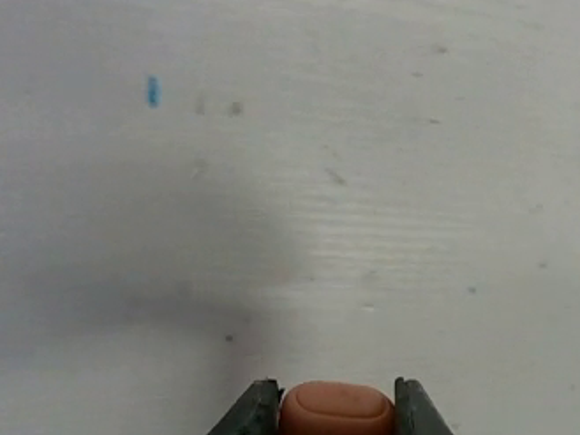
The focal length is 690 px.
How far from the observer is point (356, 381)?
0.194 m

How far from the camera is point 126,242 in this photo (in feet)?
0.541

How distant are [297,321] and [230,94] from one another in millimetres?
61

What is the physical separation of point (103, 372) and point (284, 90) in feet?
0.267

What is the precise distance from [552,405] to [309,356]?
0.091 m

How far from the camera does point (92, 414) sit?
0.577 ft

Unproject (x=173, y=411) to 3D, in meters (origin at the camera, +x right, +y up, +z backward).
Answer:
(-0.030, -0.051, -0.182)

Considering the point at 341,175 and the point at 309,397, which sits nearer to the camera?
the point at 309,397

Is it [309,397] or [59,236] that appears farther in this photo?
[59,236]

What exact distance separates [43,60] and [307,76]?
0.182 feet

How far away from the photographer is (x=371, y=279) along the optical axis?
185 millimetres

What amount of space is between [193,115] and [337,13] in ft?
0.132

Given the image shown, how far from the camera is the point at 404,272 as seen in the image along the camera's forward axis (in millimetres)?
186

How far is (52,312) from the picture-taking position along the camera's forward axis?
165 millimetres

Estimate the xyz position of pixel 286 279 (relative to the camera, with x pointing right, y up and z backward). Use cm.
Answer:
(-0.1, -1.6, -17.8)

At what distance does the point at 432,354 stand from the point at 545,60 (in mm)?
88

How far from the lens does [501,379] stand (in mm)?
208

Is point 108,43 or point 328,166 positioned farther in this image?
point 328,166

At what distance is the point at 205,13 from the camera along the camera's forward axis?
0.506 feet

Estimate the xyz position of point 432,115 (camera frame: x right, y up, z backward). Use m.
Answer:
(0.037, 0.026, -0.175)

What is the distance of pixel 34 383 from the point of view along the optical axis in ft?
0.557
